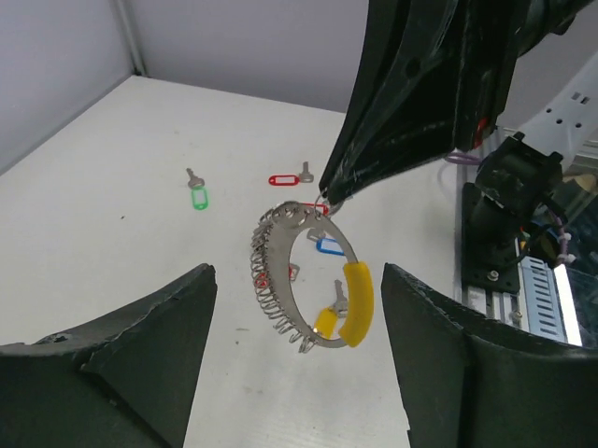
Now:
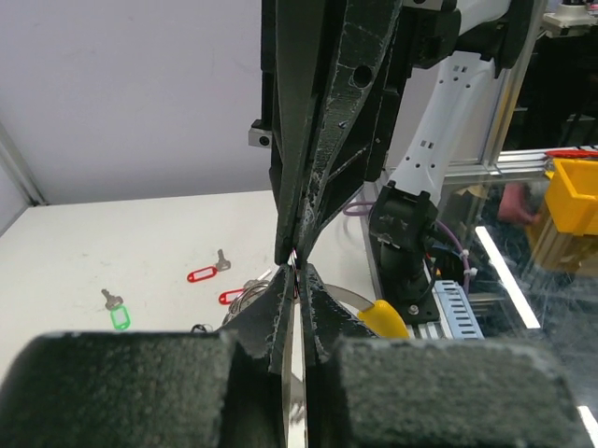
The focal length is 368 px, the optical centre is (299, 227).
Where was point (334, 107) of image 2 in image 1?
moved
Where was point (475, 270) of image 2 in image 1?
[572, 257]
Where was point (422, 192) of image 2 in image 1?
[554, 153]
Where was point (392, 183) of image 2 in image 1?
[520, 135]
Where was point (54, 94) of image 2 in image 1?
out of view
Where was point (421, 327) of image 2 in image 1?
[496, 295]
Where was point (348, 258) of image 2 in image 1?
[435, 206]
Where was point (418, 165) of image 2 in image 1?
[559, 121]
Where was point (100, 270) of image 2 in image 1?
[188, 150]
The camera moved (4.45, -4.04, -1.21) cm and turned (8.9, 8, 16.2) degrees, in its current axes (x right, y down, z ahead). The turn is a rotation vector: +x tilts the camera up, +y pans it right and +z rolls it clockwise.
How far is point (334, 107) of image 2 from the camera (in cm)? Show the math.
Match in image 1: it moved, so can't triangulate
Depth by eye ≈ 14.8 cm
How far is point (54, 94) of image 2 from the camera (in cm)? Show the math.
Match in image 1: out of view, so can't triangulate
Depth by eye ≈ 69.2 cm
